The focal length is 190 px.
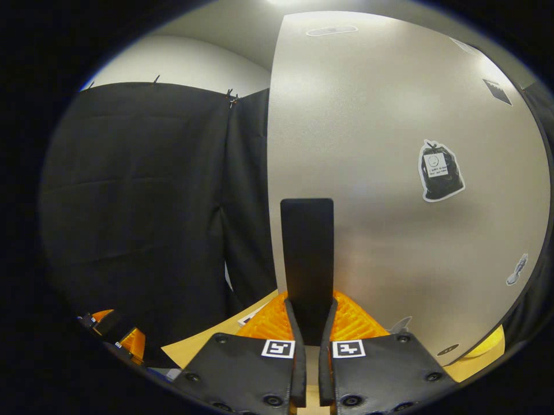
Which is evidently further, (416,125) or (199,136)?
(199,136)

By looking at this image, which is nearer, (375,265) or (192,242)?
(375,265)

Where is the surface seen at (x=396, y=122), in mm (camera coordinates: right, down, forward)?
(107, -94, 128)

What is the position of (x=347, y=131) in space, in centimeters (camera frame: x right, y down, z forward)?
(6.3, -8.3, 15.1)

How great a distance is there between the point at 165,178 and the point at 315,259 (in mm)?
767

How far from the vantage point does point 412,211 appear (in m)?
0.129

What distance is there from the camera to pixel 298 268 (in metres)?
0.127

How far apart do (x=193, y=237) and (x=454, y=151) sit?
0.868 m

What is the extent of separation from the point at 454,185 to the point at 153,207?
2.837 ft

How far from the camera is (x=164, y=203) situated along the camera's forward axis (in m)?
0.670

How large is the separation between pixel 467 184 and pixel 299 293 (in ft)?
0.638

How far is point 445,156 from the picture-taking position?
0.111 metres

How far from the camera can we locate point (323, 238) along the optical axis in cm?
12.3

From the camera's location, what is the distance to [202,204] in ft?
2.578

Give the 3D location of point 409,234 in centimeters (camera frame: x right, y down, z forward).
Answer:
(11.7, 2.8, 13.1)

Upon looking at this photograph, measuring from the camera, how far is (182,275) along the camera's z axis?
0.693 metres

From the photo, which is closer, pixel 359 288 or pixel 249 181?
pixel 359 288

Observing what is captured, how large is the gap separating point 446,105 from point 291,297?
0.262 meters

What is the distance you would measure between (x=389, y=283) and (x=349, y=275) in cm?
4.3

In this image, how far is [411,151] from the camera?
0.126 metres

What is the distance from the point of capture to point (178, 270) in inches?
26.91
